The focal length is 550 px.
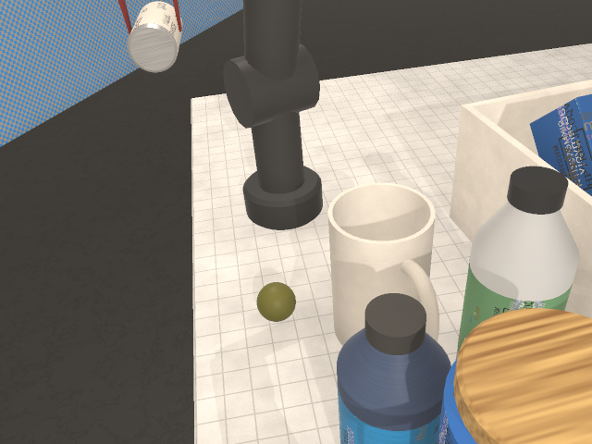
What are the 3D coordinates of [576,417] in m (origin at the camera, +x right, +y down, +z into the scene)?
(0.100, 0.069, 0.195)

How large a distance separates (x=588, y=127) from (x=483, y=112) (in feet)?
0.38

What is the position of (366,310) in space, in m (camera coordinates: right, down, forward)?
(0.035, 0.044, 0.275)

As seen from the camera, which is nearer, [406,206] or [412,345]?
[412,345]

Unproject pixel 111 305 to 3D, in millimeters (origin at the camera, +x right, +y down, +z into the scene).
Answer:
(-522, 237, 1553)

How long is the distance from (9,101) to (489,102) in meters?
2.47

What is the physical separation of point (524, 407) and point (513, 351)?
0.03m

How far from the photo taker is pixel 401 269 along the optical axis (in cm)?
35.6

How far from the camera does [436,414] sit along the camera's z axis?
280 mm

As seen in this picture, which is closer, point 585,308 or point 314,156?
point 585,308

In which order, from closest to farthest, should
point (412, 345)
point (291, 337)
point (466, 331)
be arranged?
point (412, 345) → point (466, 331) → point (291, 337)

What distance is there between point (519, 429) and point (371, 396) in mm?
92

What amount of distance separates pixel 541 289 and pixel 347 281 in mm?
123

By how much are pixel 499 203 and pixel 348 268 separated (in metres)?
0.16

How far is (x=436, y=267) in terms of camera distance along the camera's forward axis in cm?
48.9

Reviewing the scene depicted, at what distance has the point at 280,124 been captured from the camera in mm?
498

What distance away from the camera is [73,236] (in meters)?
1.84

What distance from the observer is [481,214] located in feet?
1.59

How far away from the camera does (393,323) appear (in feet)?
0.87

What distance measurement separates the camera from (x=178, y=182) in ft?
6.79

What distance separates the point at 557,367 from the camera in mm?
212

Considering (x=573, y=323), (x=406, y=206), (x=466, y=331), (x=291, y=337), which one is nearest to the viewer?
(x=573, y=323)
